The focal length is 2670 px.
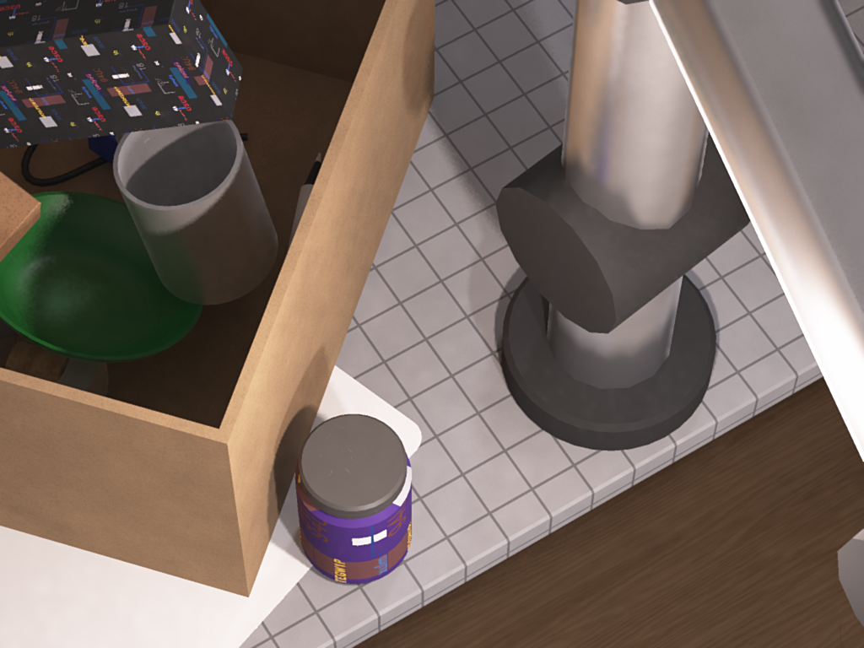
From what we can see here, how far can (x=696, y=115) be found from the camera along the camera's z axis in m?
1.473

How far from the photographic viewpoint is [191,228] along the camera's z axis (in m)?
1.656

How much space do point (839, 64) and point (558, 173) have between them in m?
0.327

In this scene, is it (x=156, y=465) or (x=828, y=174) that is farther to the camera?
(x=156, y=465)

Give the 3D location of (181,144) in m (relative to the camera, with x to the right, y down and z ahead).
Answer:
(-0.161, -0.115, 1.713)

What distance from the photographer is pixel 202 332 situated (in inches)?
70.31

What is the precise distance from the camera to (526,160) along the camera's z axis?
1.858 metres

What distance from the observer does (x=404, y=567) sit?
170.8 cm

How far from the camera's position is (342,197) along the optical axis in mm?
1647

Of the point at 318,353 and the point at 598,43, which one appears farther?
the point at 318,353

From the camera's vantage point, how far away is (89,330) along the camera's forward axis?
1.719m

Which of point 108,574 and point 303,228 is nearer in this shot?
point 303,228

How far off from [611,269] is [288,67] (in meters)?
0.424

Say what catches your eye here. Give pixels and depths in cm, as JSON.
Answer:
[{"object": "mug", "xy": [204, 231], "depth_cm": 166.2}, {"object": "bowl", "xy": [89, 284], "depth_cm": 174.9}]

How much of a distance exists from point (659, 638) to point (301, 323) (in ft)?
3.644

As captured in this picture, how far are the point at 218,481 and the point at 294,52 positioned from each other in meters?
0.428

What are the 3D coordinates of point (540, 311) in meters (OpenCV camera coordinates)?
(0.071, -0.008, 1.760)

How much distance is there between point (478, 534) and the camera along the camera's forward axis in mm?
1720
